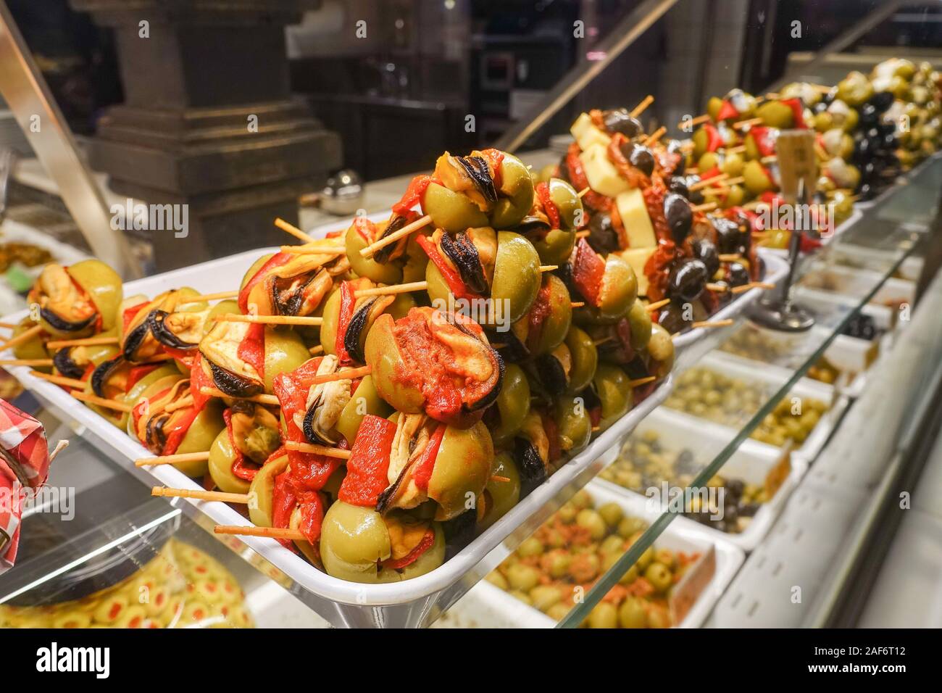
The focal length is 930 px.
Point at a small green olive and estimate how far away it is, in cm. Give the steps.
Pixel: (511, 404)
Edge pixels: (503, 445), (518, 366)
Apparent size = √((518 − 503)² + (445 − 366)²) = 80 px
True size ≈ 2.7 cm
Depth = focal length × true size ÷ apparent size = 930 × 2.7 ÷ 80 = 31.4 cm
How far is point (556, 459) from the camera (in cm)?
34.1
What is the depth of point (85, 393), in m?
0.367
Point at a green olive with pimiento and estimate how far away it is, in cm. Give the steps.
Pixel: (461, 469)
Edge pixels: (441, 520), (479, 422)
Apparent size = √((479 − 441)² + (520 − 422)²) = 105 px
True size ≈ 3.2 cm
Depth = focal length × true size ÷ apparent size = 930 × 3.2 ÷ 105 = 28.3 cm
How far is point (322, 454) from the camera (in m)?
0.298
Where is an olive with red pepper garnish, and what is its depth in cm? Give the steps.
Pixel: (434, 365)
Edge pixels: (367, 336), (499, 391)
Apparent size = √((499 − 367)² + (391 − 336)²) = 143 px
True size ≈ 4.3 cm
Depth = focal length × true size ÷ apparent size = 930 × 4.3 ÷ 143 = 28.0 cm
